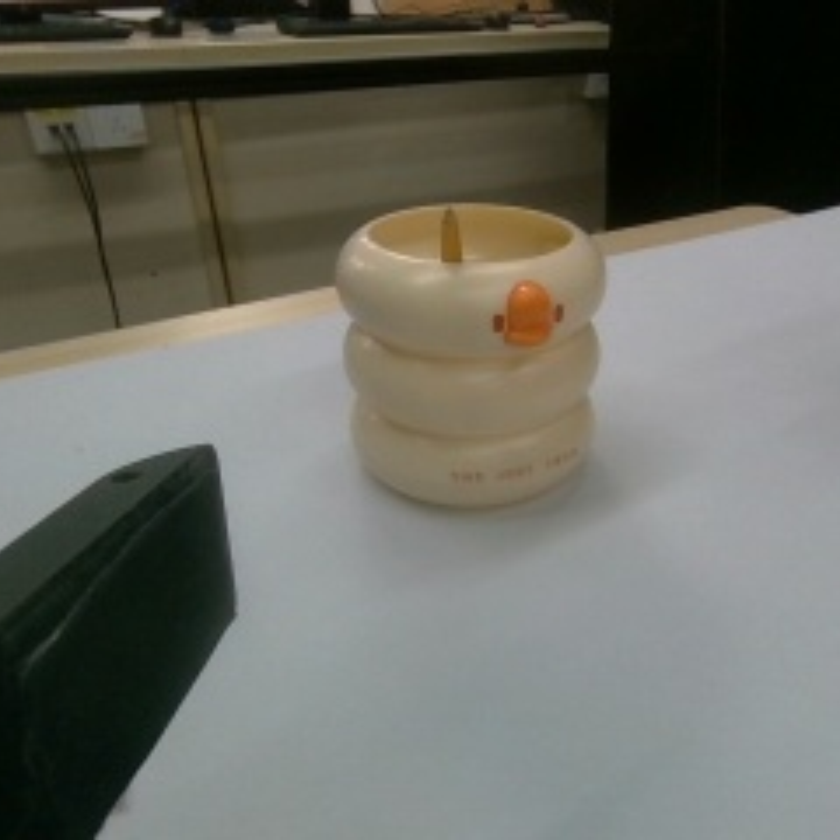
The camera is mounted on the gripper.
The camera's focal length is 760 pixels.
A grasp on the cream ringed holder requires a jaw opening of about 9.6 centimeters.
